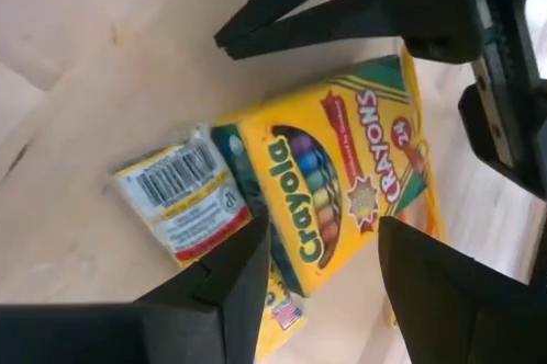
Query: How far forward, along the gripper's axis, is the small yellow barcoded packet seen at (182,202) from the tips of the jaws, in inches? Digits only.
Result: 0.6
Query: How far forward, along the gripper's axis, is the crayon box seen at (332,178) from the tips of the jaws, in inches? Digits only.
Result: 1.4
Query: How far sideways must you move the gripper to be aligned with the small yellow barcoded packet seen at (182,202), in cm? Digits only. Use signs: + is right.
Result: -5.0
